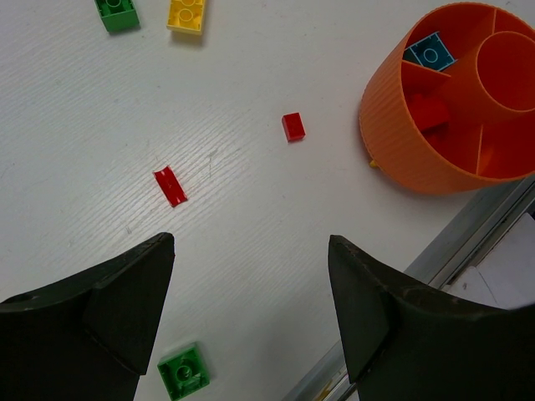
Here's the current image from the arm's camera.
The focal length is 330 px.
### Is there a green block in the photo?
Yes, there is.

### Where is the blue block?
The blue block is inside the orange container.

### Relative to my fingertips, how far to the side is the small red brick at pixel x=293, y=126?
1.4 in right

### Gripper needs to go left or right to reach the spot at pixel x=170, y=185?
Left

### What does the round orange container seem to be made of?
Plastic

